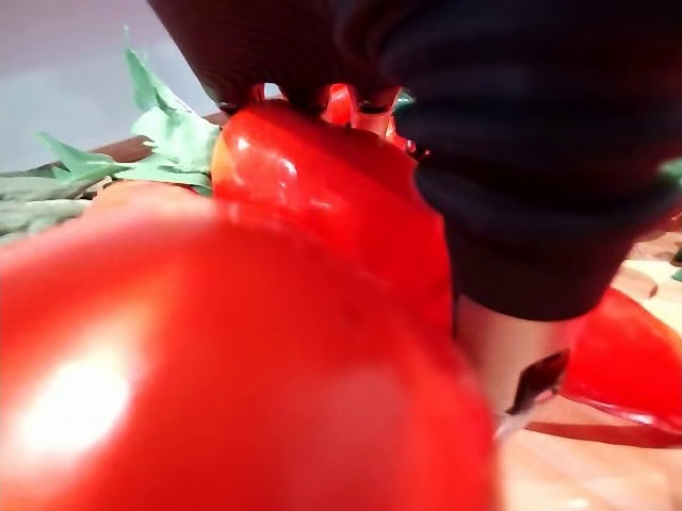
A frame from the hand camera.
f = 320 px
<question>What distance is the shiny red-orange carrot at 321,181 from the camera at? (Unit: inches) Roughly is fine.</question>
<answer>Approx. 4 in</answer>
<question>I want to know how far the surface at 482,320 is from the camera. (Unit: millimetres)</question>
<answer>Approx. 85 mm</answer>
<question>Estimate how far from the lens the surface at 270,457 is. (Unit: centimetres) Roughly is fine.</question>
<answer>Approx. 6 cm</answer>
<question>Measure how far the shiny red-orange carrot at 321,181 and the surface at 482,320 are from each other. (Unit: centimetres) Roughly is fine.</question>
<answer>Approx. 6 cm</answer>
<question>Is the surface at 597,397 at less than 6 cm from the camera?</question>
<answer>No</answer>
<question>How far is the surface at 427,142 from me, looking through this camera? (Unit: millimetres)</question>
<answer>Approx. 69 mm</answer>
